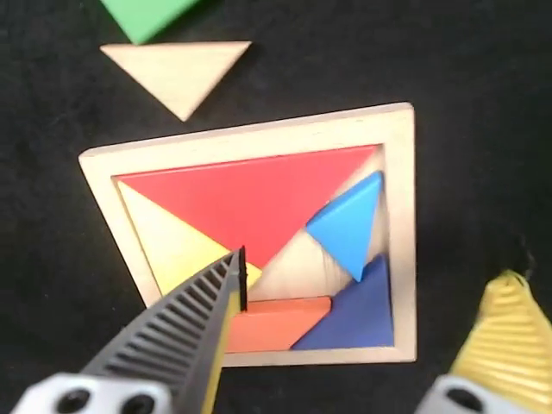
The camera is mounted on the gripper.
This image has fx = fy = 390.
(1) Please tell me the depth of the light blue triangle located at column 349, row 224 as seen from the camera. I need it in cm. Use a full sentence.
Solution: The light blue triangle located at column 349, row 224 lies at roughly 14.9 cm from the camera.
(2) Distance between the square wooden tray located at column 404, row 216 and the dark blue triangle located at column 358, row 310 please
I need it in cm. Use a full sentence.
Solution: The dark blue triangle located at column 358, row 310 lies at a distance from the square wooden tray located at column 404, row 216 of about 4.9 cm.
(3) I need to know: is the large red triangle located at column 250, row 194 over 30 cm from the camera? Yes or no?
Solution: no
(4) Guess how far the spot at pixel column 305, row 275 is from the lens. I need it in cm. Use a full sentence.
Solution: The range from the camera to the spot at pixel column 305, row 275 is 16.7 cm.
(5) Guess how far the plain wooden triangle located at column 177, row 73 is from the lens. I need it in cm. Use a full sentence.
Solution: The plain wooden triangle located at column 177, row 73 appears at a camera distance of 12.9 cm.
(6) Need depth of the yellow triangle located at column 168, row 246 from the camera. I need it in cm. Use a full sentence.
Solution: The distance from the camera to the yellow triangle located at column 168, row 246 comes out to 16.4 cm.
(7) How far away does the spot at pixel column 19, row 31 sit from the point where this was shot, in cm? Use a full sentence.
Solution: The distance from the camera to the spot at pixel column 19, row 31 is 13.1 cm.
